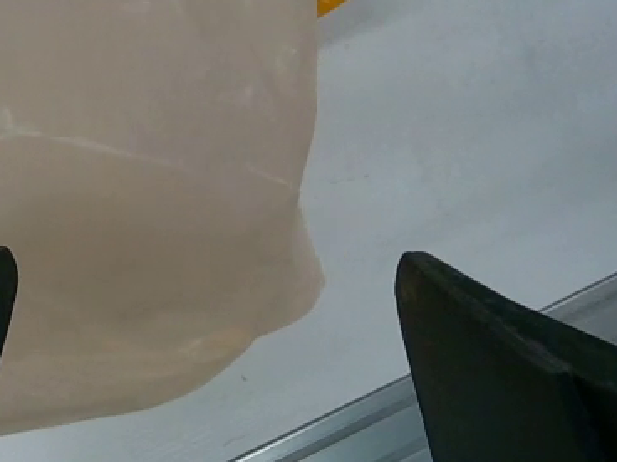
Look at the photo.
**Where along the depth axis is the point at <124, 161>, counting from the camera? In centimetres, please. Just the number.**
31.7

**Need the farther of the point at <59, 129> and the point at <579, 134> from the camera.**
point at <579, 134>

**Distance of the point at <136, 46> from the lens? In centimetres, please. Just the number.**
31.2

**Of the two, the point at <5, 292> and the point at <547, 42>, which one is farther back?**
point at <547, 42>

